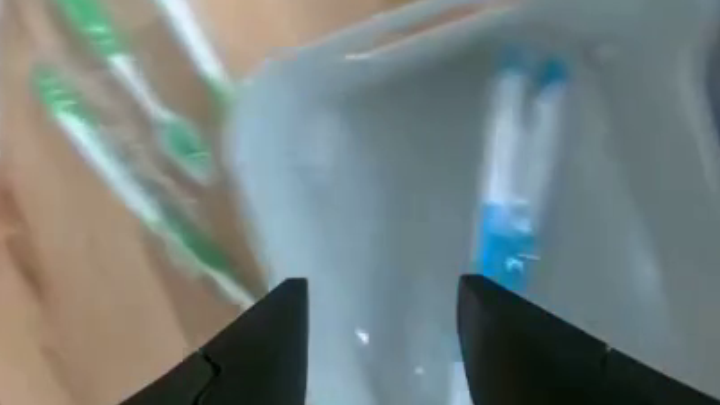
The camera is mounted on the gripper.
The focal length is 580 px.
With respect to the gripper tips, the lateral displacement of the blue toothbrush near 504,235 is 2 inches right.
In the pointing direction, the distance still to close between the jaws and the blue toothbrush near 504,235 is 4 inches.
